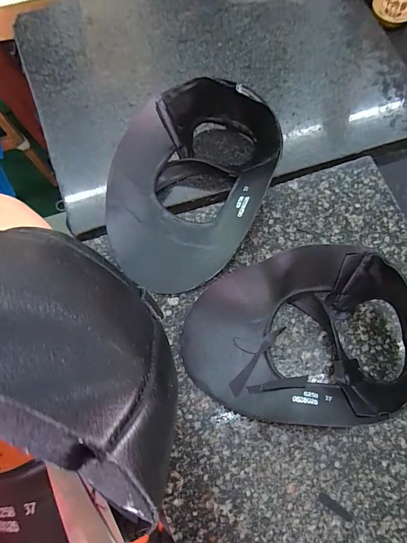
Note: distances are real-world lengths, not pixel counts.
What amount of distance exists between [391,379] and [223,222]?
0.235m

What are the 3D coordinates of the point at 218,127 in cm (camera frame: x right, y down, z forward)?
(2.1, -16.1, 45.0)

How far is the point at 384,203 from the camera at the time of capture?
394 millimetres

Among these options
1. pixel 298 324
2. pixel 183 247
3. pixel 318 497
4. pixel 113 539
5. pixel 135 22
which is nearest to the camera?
pixel 113 539

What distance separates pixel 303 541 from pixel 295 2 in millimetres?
692

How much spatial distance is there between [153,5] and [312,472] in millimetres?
639

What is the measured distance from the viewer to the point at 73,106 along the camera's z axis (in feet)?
1.549

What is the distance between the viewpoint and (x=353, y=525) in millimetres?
232

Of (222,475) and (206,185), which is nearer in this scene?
(222,475)

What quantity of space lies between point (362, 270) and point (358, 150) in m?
0.193

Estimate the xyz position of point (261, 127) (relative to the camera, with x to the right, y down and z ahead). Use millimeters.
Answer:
(64, -141, 390)

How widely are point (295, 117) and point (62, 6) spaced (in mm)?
372

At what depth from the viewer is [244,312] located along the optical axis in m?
0.304

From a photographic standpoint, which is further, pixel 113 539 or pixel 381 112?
pixel 381 112

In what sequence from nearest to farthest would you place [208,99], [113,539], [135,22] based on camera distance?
[113,539] < [208,99] < [135,22]

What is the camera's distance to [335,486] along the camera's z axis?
0.247 metres

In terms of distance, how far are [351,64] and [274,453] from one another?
50.3 cm

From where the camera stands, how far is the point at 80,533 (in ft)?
0.368

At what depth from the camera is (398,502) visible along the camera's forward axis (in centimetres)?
24.1

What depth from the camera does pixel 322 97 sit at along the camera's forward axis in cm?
47.2

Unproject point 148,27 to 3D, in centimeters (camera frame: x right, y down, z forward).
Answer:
(-7.1, -30.9, 53.8)

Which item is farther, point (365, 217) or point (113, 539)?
point (365, 217)

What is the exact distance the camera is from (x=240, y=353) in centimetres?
29.9
